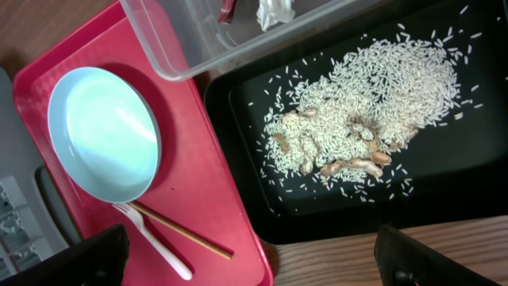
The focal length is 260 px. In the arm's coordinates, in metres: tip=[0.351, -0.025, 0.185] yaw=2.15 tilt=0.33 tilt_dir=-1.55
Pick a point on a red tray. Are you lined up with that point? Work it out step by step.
Red tray: at (191, 195)
Going straight down, the gripper lands at: (303, 132)
Error right in the image ≈ -0.142 m
Error up in the image ≈ -0.096 m
Image right, in the arm's axes = (cos(yaw), sin(yaw)) = (cos(2.15), sin(2.15)) = (-0.547, 0.837)
Image up, in the arm's axes = (-sin(yaw), cos(yaw)) = (-0.837, -0.547)
Move = error right * image right + error up * image up = -0.142 * (-0.547, 0.837) + (-0.096) * (-0.837, -0.547) = (0.158, -0.066) m
New position = tip + move = (0.351, -0.025) + (0.158, -0.066) = (0.509, -0.091) m
Length of the move = sqrt(0.158^2 + (-0.066)^2) = 0.171 m
Lined up (within 0.02 m)? 0.171 >= 0.02, so no
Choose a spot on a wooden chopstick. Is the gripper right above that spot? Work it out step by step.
Wooden chopstick: at (207, 245)
Going straight down, the gripper lands at: (303, 132)
Error right in the image ≈ -0.120 m
Error up in the image ≈ -0.167 m
Image right, in the arm's axes = (cos(yaw), sin(yaw)) = (cos(2.15), sin(2.15)) = (-0.547, 0.837)
Image up, in the arm's axes = (-sin(yaw), cos(yaw)) = (-0.837, -0.547)
Move = error right * image right + error up * image up = -0.120 * (-0.547, 0.837) + (-0.167) * (-0.837, -0.547) = (0.205, -0.009) m
New position = tip + move = (0.351, -0.025) + (0.205, -0.009) = (0.556, -0.034) m
Length of the move = sqrt(0.205^2 + (-0.009)^2) = 0.205 m
Lined up (within 0.02 m)? 0.205 >= 0.02, so no
